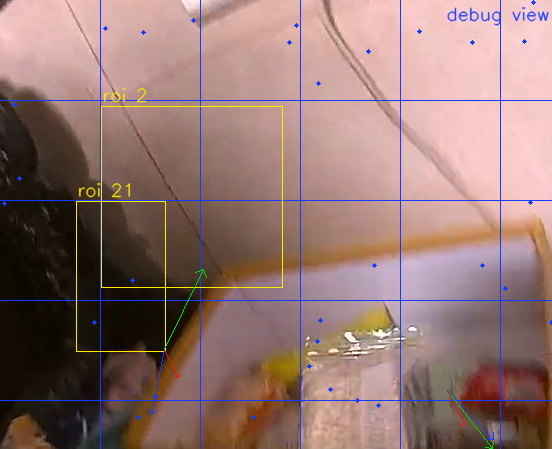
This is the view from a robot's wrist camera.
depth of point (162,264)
~672 millimeters.

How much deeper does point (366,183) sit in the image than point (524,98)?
~104 millimeters.

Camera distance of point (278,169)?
~527 millimeters.

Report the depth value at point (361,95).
~452 millimeters.

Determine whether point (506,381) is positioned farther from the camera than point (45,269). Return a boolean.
False

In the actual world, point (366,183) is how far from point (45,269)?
~418 millimeters.

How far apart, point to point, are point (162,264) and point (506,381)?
~461 millimeters.

